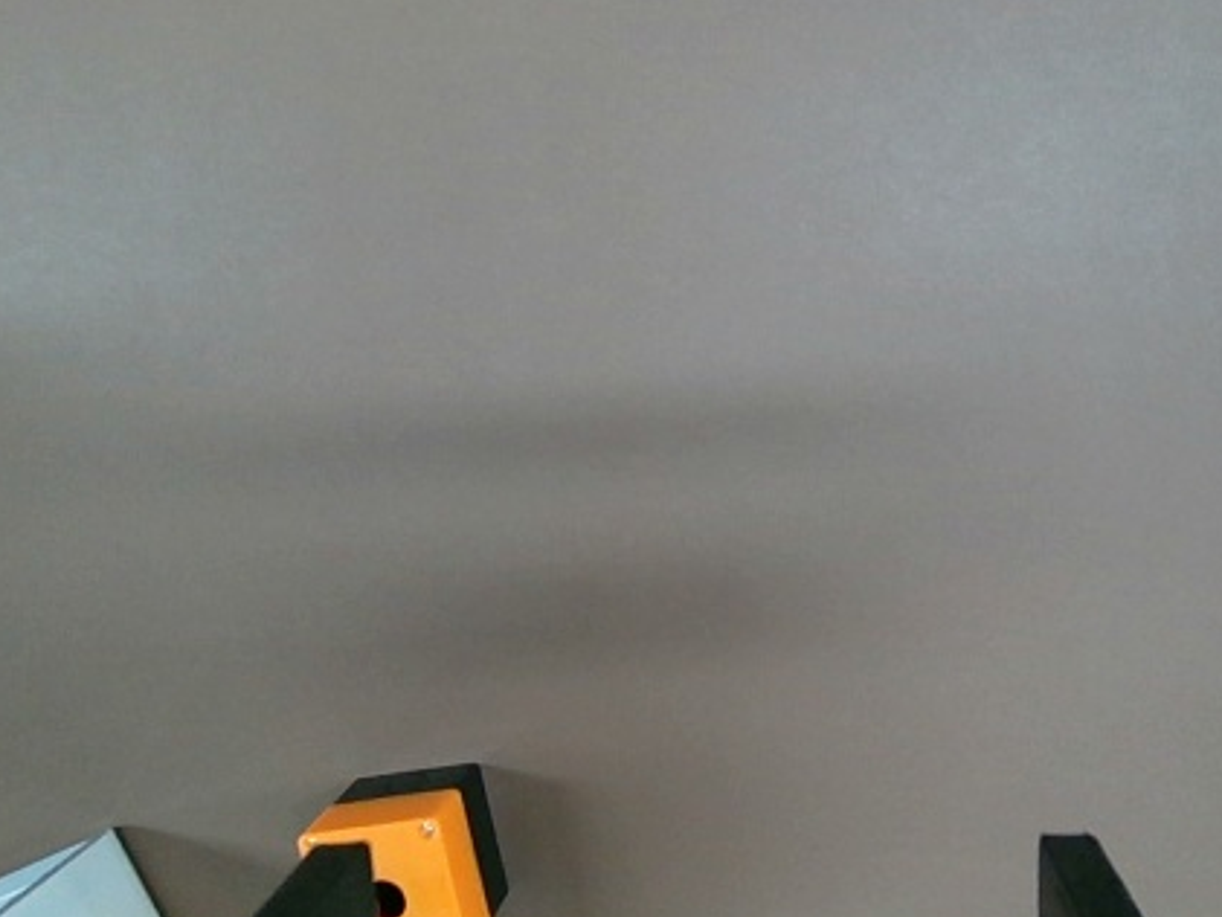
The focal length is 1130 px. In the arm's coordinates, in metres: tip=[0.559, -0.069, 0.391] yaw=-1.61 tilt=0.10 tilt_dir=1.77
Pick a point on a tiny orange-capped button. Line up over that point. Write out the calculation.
Tiny orange-capped button: pixel (422, 822)
Where the gripper would land: (826, 458)
Gap right in the picture ≈ -0.191 m
Gap up in the picture ≈ -0.168 m
Picture right, in the arm's axes = (cos(yaw), sin(yaw)) = (cos(-1.61), sin(-1.61)) = (-0.039, -0.999)
Picture up, in the arm's axes = (-sin(yaw), cos(yaw)) = (0.999, -0.039)
Move = gap right * picture right + gap up * picture up = -0.191 * (-0.039, -0.999) + (-0.168) * (0.999, -0.039) = (-0.160, 0.197) m
Goal = tip + move = (0.559, -0.069) + (-0.160, 0.197) = (0.399, 0.128) m
Distance to move = sqrt((-0.160)^2 + 0.197^2) = 0.254 m
Lined up before moving (within 0.02 m)? 0.254 >= 0.02, so no
